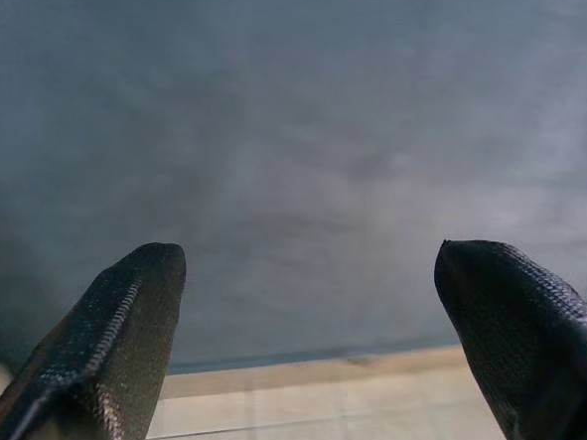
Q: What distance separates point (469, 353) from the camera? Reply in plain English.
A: 3 in or so.
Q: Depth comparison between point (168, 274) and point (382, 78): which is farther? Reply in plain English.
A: Probably point (382, 78).
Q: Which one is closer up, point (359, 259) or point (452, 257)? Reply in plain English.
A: The nearer one is point (452, 257).
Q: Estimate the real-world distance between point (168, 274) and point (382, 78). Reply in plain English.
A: They're about 16 in apart.
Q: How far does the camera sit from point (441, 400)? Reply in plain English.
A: 33 in or so.
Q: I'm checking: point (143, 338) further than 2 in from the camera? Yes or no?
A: Yes.
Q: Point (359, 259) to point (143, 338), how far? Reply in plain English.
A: Roughly 23 in in a straight line.
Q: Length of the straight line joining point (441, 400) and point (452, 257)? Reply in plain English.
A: Best guess: 35 in.
